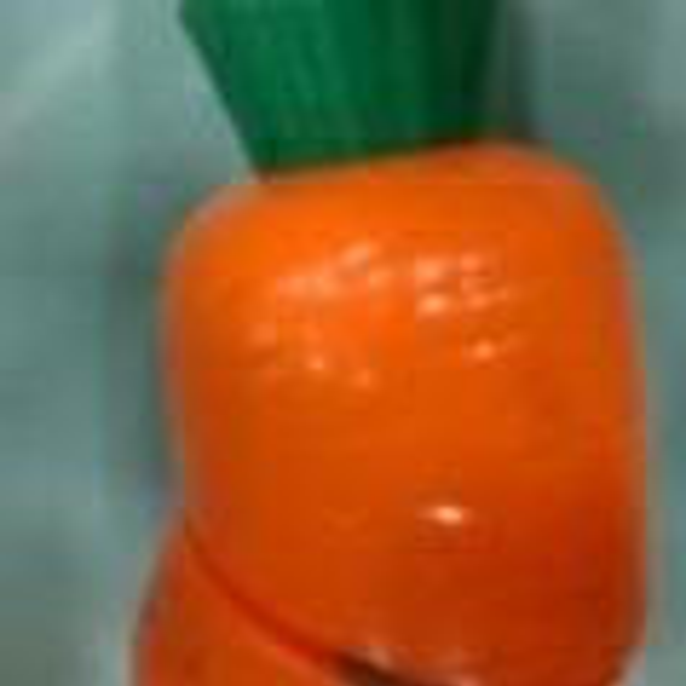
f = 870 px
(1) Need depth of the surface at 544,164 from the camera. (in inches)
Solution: 2.4 inches.
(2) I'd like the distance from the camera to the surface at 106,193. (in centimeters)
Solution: 8.3 centimeters.
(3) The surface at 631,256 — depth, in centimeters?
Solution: 8.5 centimeters.
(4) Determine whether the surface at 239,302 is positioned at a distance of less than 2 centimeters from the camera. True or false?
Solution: False.
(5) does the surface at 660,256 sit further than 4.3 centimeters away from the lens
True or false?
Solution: True.
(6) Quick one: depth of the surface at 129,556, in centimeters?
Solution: 9.1 centimeters.
